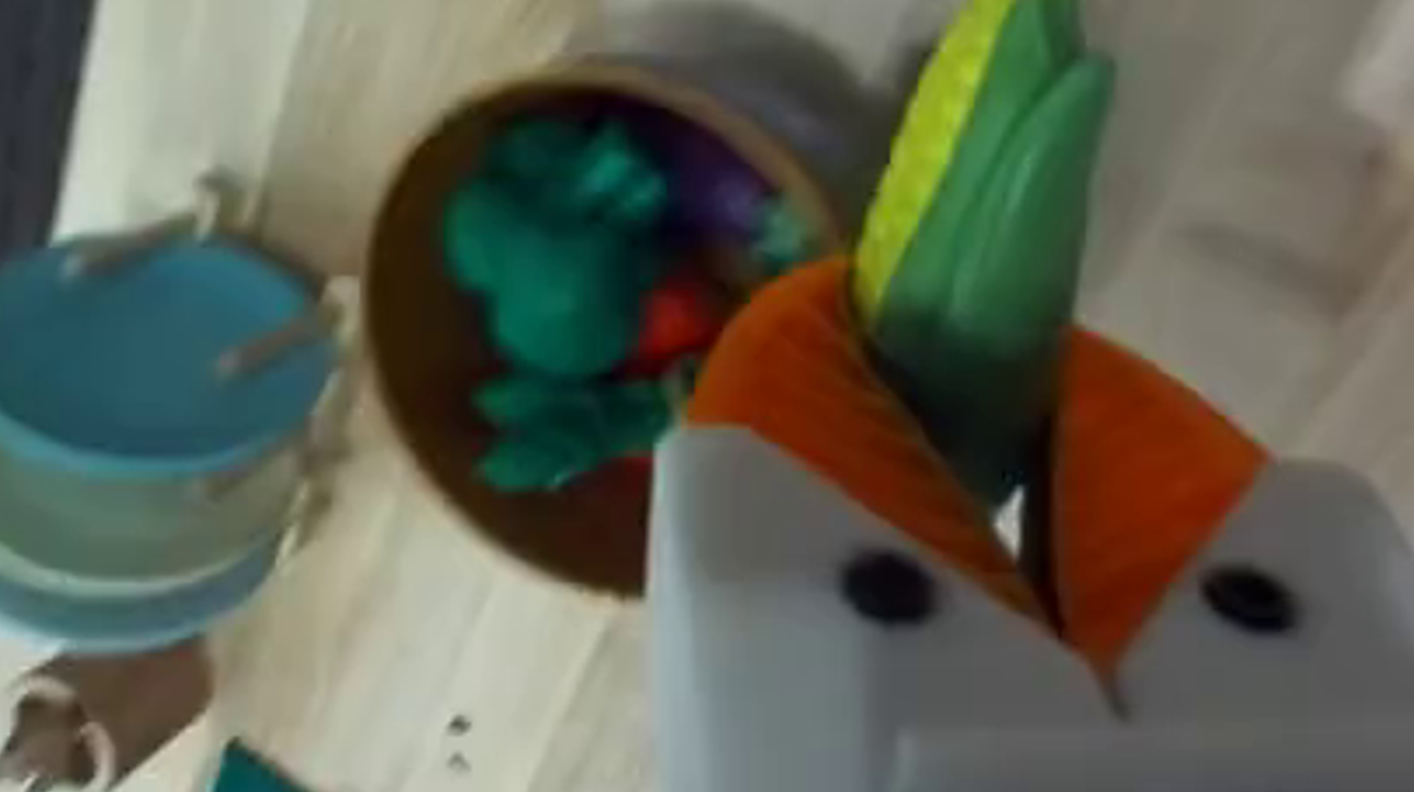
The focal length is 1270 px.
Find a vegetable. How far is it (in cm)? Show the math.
Location: (989, 211)
Edge pixels: (871, 204), (1081, 255)
Size in the image = sqrt((1081 - 871)**2 + (255 - 204)**2) = 216 px
Actual size ~ 3.0 cm
Distance from the camera = focal length * actual size / size in the image = 1270 * 3.0 / 216 = 17.6 cm
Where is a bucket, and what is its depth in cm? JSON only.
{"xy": [403, 315], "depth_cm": 33.8}
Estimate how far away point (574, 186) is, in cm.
31.5
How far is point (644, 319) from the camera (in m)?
0.333
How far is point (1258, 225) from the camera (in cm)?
33.0
